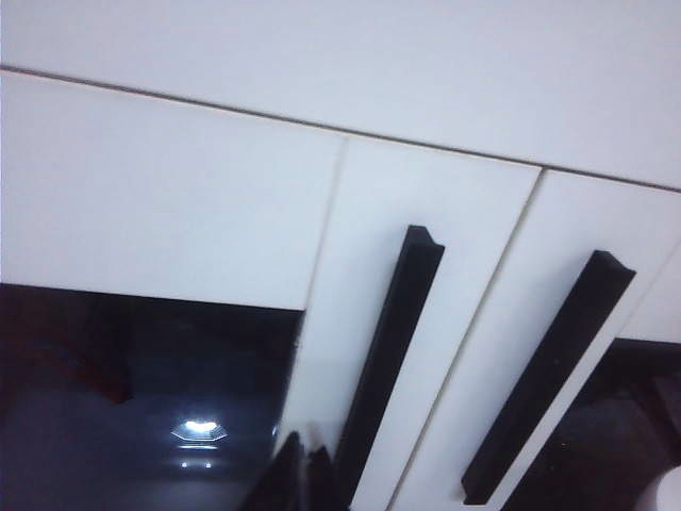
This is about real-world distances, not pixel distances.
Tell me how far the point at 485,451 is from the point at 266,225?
153 mm

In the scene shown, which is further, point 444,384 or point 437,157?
point 444,384

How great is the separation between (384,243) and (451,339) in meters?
0.06

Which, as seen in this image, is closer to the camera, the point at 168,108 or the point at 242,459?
the point at 168,108

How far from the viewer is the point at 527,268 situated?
18.5 centimetres

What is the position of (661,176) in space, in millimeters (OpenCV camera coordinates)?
(110, -29, 172)

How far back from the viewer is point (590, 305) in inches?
7.07

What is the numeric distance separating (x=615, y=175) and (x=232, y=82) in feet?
0.43

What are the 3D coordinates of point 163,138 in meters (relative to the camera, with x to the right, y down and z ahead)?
(-0.053, -0.034, 0.138)

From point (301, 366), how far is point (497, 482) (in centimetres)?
11.6

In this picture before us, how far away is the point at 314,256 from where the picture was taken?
0.17 meters

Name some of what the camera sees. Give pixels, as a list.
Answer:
- door glass (149, 394)

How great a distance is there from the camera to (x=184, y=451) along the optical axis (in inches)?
8.42

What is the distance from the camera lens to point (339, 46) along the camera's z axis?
0.433 ft

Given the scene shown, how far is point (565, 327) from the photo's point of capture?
186mm

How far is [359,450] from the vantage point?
0.21m

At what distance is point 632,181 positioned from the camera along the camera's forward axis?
17.3cm
